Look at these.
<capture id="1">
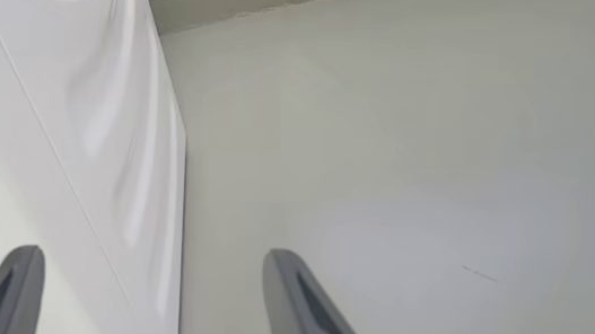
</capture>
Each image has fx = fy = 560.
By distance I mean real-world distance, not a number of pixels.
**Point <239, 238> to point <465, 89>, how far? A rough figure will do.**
334 millimetres

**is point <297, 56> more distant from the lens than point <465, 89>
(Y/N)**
Y

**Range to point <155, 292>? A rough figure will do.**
432 millimetres

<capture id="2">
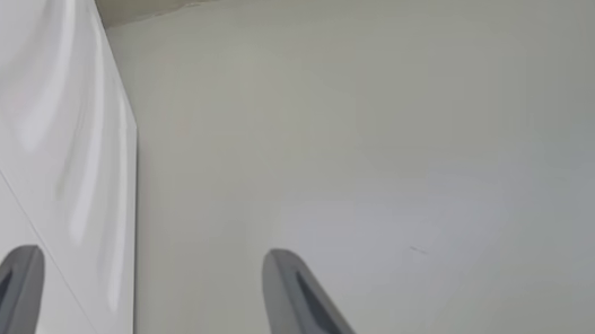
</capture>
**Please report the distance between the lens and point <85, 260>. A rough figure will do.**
374 millimetres

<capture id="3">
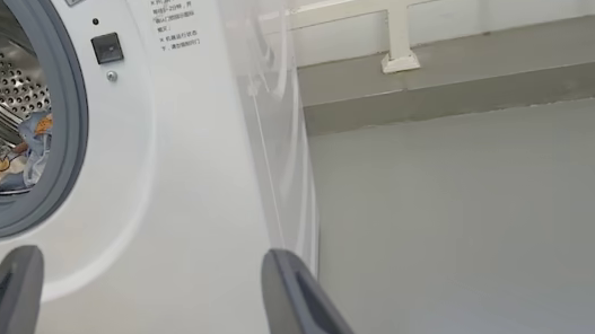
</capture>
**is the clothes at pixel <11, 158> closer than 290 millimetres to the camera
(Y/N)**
N

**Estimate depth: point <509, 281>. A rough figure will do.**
768 millimetres

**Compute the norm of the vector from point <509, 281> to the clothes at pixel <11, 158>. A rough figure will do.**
620 millimetres

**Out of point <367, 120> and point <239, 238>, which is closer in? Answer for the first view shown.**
point <239, 238>

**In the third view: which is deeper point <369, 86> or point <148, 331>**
point <369, 86>

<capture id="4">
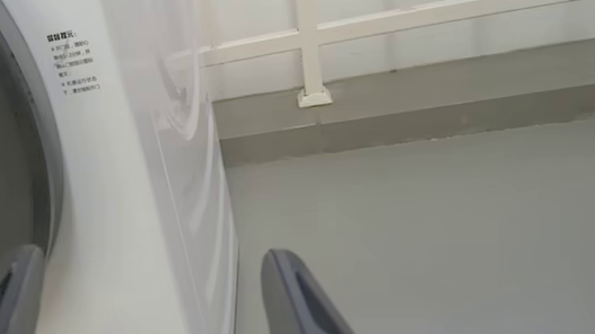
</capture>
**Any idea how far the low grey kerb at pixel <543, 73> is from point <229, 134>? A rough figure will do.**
618 millimetres

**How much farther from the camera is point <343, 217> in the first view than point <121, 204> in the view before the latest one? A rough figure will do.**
130 millimetres

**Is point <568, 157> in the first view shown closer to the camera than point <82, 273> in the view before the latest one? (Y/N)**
N

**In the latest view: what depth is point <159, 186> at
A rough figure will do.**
433 millimetres

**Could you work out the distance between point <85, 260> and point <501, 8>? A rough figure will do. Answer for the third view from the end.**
651 millimetres

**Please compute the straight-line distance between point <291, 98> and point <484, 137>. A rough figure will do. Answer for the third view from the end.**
217 millimetres

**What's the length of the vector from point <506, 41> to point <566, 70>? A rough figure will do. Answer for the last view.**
145 millimetres

